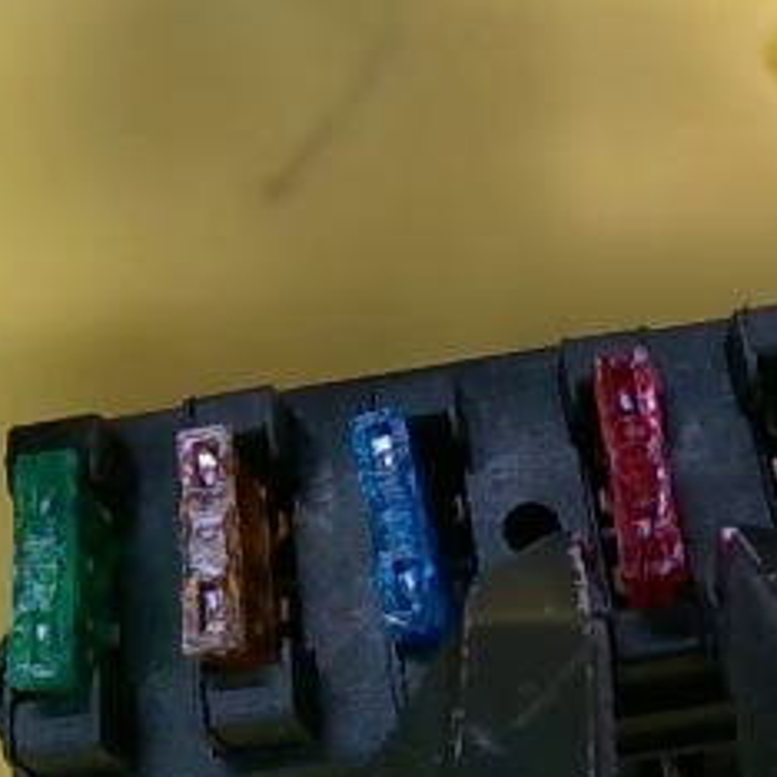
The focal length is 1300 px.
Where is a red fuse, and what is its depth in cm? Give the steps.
Location: (629, 390)
Endpoints: (625, 358), (658, 604)
Size in pixels = √((658 - 625)² + (604 - 358)²) = 248 px
Physical size ≈ 2.2 cm
Distance from the camera = focal length × physical size / size in pixels = 1300 × 2.2 / 248 = 11.5 cm
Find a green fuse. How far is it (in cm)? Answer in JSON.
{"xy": [61, 522], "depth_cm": 11.0}
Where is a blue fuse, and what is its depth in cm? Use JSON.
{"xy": [406, 566], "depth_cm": 10.9}
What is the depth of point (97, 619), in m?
0.109
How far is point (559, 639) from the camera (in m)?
0.080
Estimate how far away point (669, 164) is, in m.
0.160
